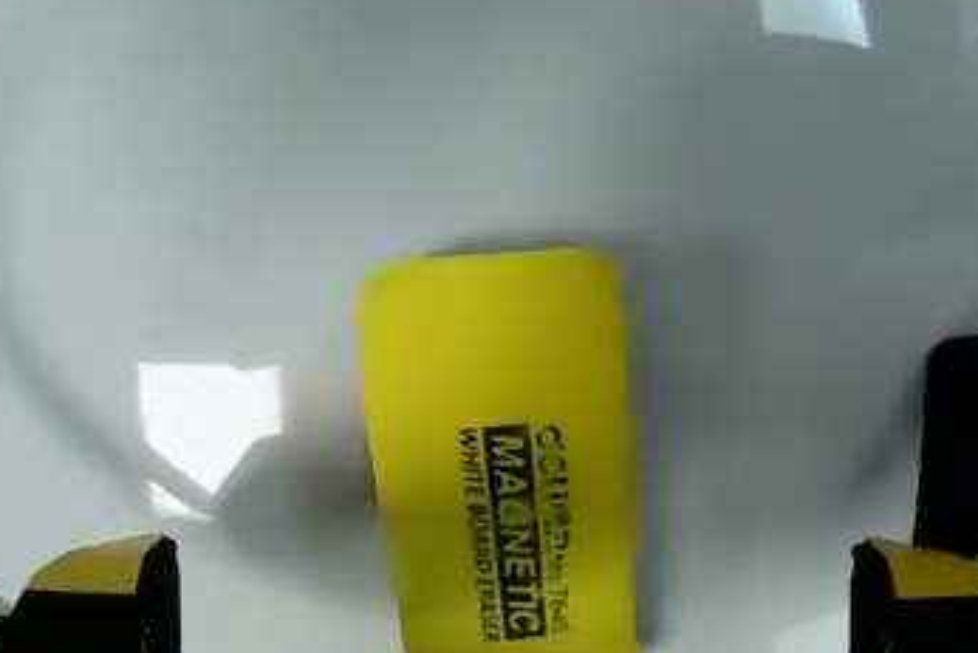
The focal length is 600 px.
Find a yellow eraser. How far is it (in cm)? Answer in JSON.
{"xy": [496, 414], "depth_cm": 10.7}
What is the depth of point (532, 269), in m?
0.11
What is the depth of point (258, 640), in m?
0.13
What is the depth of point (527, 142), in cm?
13.6
